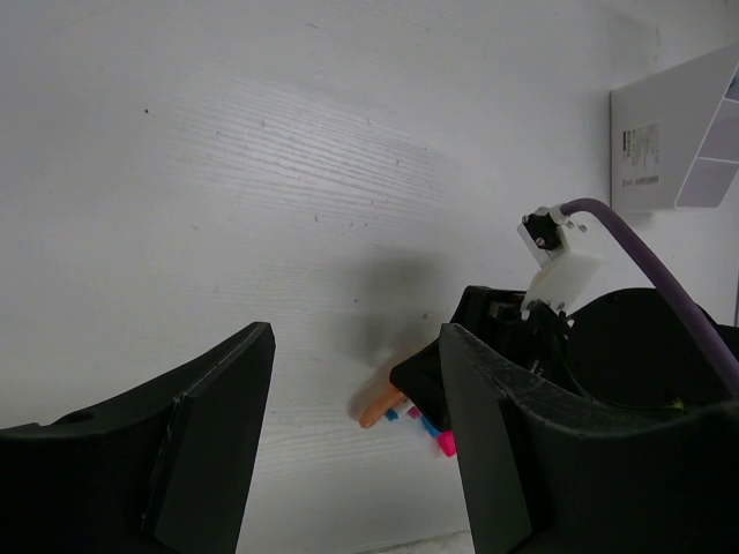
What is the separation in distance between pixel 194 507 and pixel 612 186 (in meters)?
0.55

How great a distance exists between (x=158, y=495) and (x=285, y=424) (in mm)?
287

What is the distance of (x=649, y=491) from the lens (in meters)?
0.04

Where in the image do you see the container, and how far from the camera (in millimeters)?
[676,143], 450 millimeters

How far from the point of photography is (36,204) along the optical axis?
0.27 m

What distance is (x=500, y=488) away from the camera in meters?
0.08

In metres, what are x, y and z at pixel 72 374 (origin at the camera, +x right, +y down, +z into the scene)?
(-0.187, 0.057, 0.278)

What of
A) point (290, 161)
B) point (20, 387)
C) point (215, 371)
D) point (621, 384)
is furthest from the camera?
point (290, 161)

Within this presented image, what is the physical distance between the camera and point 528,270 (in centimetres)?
46.1

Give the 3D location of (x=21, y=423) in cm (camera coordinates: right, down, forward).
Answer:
(-21.0, 8.3, 26.7)

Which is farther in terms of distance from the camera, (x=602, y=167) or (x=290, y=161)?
(x=602, y=167)

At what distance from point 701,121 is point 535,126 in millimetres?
152

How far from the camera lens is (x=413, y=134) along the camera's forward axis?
0.39 metres

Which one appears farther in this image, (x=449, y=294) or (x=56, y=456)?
(x=449, y=294)

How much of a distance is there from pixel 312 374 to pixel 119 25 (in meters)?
0.27

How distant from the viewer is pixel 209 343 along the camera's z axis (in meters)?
0.32

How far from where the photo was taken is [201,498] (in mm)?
88

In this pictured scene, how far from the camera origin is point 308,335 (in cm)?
35.1
